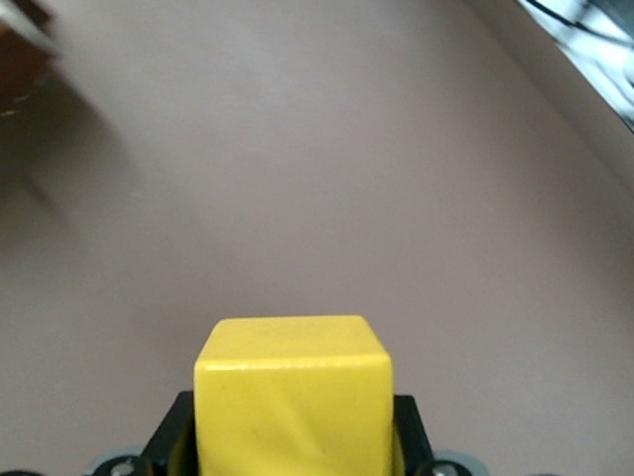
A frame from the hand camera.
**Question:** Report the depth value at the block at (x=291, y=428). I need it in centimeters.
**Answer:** 14.3 cm

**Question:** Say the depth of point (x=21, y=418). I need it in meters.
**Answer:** 0.530 m

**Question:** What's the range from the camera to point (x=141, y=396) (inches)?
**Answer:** 20.9 in

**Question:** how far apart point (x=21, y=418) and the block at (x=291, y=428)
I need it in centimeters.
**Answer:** 48.9 cm

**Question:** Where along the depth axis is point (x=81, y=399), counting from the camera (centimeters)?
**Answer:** 53.0 cm

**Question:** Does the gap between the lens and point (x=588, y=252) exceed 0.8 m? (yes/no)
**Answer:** no

